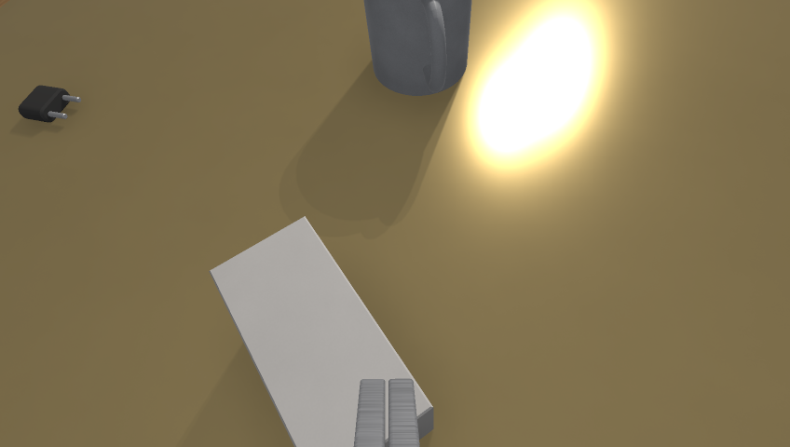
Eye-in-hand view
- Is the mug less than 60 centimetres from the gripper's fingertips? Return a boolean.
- true
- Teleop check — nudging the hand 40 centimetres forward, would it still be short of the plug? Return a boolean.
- false
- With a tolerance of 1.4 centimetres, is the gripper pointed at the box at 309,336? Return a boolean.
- false
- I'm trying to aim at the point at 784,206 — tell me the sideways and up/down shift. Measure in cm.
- right by 25.1 centimetres, up by 2.6 centimetres
